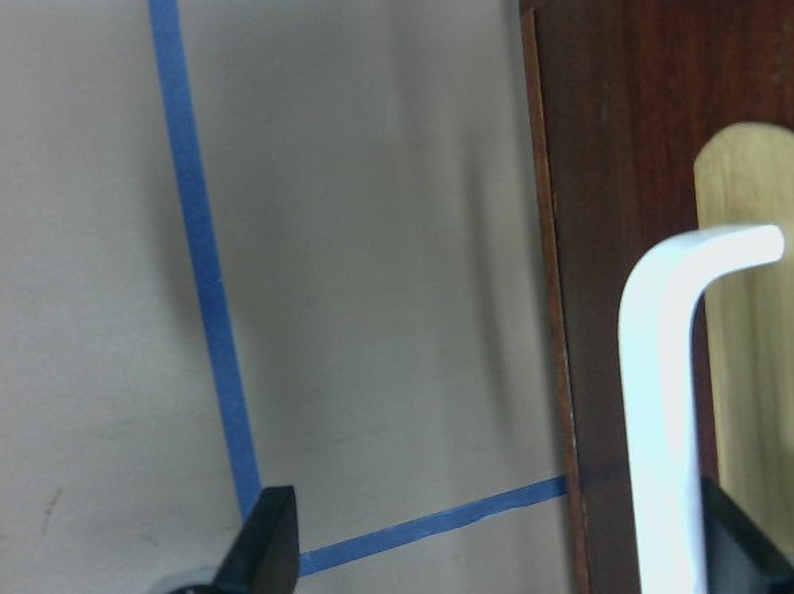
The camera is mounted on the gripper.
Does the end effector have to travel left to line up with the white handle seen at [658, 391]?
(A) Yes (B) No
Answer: (B)
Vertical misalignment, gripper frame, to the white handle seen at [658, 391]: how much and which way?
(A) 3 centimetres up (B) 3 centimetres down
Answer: (A)
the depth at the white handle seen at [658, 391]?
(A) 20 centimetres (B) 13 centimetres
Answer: (B)
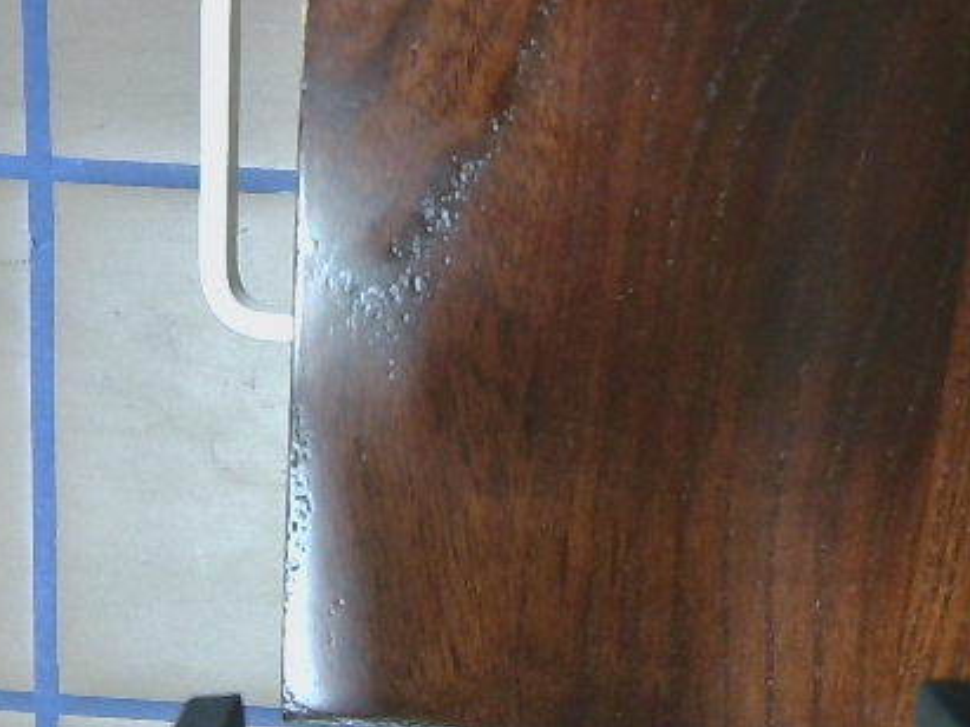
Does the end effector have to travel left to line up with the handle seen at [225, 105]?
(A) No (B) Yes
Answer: (B)
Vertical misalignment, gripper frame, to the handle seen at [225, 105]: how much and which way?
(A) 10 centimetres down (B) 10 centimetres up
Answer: (B)
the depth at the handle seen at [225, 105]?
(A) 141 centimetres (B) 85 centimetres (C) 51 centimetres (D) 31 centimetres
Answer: (D)
